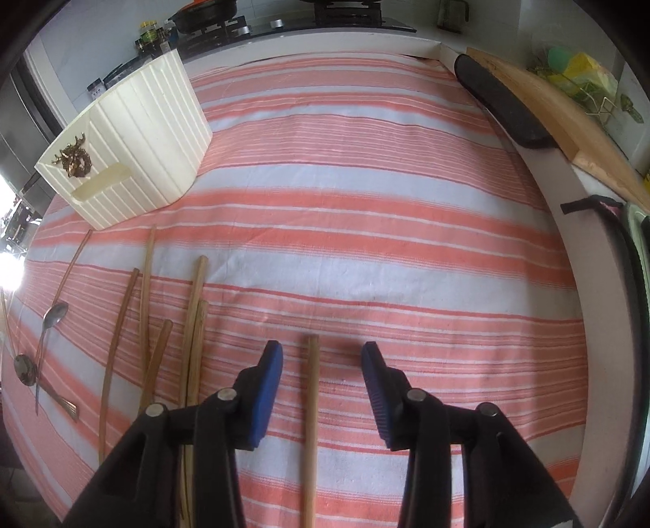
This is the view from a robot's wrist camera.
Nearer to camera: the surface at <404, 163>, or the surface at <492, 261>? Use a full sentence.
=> Of the surface at <404, 163> and the surface at <492, 261>, the shallower in depth is the surface at <492, 261>.
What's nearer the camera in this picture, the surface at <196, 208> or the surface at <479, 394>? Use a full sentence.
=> Between the surface at <479, 394> and the surface at <196, 208>, the nearer to the camera turns out to be the surface at <479, 394>.
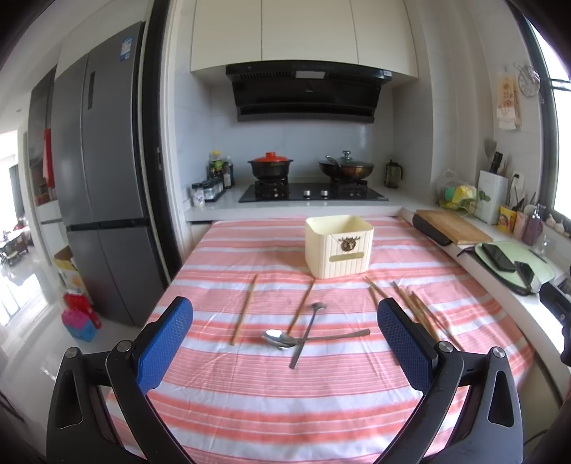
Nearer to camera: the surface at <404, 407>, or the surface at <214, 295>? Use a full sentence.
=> Of the surface at <404, 407> and the surface at <214, 295>, the shallower in depth is the surface at <404, 407>.
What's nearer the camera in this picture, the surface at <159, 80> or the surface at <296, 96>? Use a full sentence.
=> Between the surface at <296, 96> and the surface at <159, 80>, the nearer to the camera turns out to be the surface at <159, 80>.
